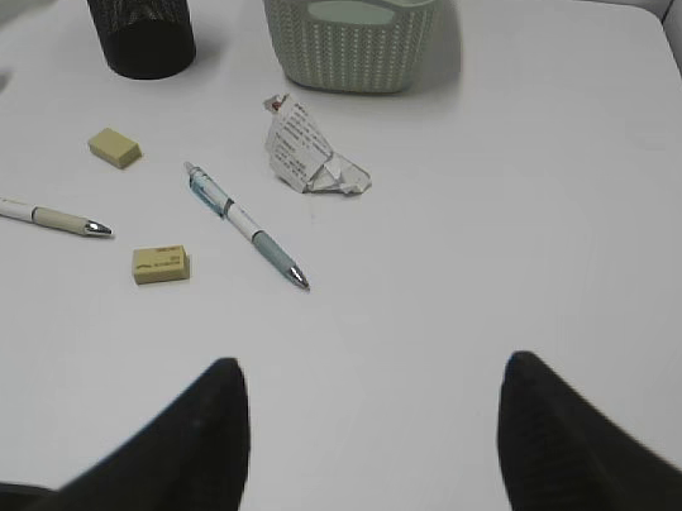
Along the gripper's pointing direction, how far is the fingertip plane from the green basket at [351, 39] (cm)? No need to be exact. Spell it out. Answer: forty-two centimetres
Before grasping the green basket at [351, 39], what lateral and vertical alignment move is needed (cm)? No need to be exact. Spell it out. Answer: left: one centimetre / up: four centimetres
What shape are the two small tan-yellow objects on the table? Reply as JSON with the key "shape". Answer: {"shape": "rectangular block"}
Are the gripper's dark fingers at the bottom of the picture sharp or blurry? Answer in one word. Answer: Blurry
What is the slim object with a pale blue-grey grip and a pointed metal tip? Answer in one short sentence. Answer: It is a pen.
